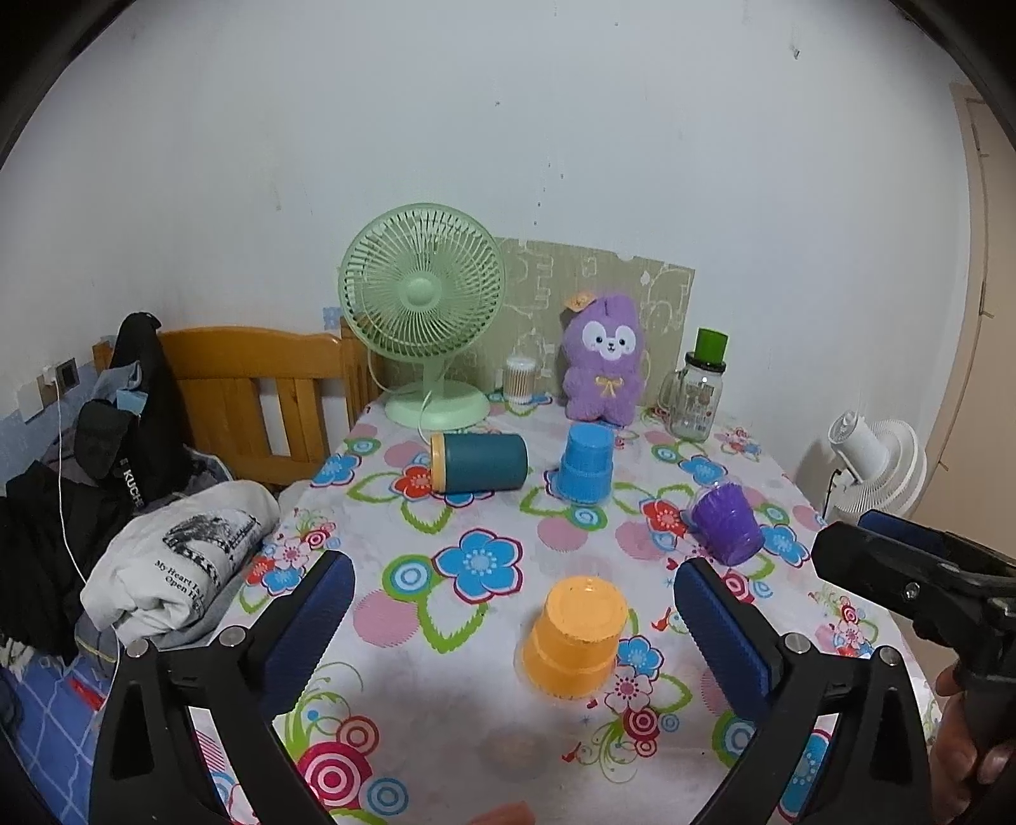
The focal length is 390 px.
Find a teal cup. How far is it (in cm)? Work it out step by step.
Pixel: (480, 462)
Edge pixels: (431, 462), (527, 462)
Size in pixels = 527 - 431 = 96 px
Actual size ≈ 11.0 cm
Distance = focal length * actual size / size in pixels = 390 * 11.0 / 96 = 44.7 cm
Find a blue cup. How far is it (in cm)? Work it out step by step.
Pixel: (586, 464)
Edge pixels: (580, 504), (588, 423)
Size in pixels = sqrt((588 - 580)^2 + (504 - 423)^2) = 81 px
Actual size ≈ 9.3 cm
Distance = focal length * actual size / size in pixels = 390 * 9.3 / 81 = 44.8 cm
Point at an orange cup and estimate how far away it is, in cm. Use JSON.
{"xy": [575, 638], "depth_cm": 20.7}
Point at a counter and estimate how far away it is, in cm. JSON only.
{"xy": [445, 749], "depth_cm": 19.8}
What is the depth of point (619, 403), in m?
0.630
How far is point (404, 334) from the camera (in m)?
0.478
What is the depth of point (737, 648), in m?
0.069
